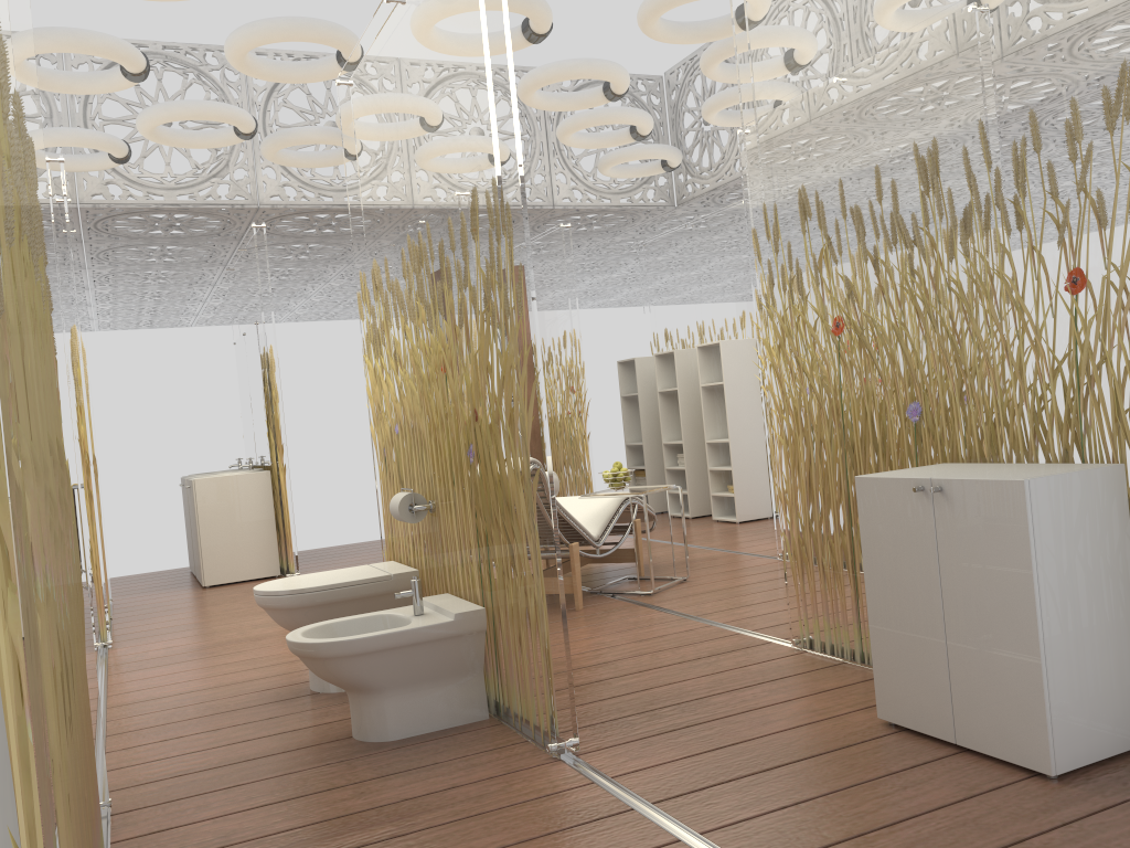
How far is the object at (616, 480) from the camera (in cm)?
542.2
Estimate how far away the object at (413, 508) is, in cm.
372.6
